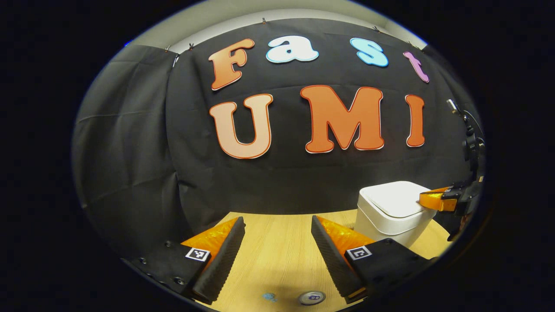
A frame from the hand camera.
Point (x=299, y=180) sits 0.60 metres from the camera.
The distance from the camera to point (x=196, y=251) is 0.06 metres.
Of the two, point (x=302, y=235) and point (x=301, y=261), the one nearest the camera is point (x=301, y=261).
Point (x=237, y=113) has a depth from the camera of 0.57 metres.
